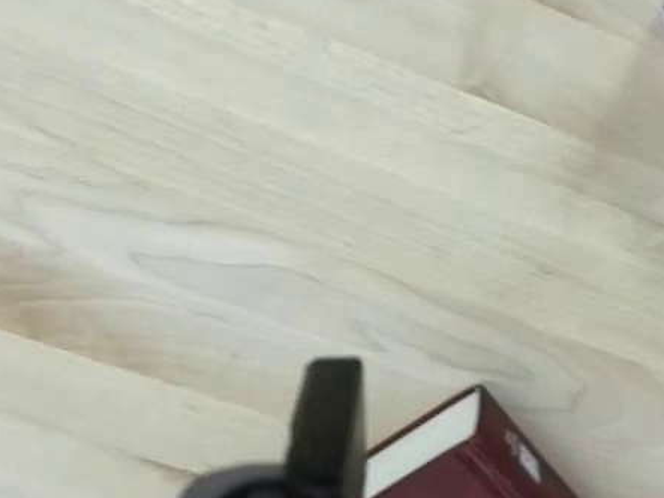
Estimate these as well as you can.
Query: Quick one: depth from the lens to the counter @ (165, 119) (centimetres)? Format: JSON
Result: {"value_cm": 43.6}
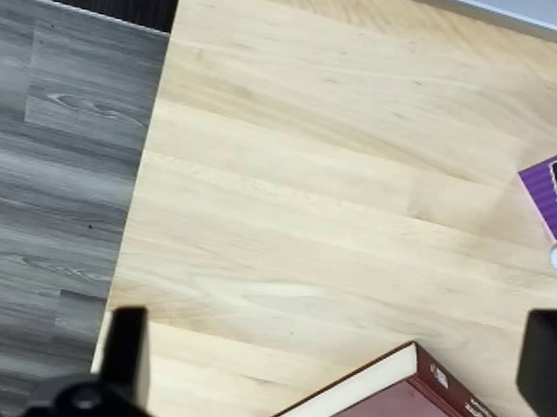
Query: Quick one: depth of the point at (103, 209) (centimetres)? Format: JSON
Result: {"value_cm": 156.1}
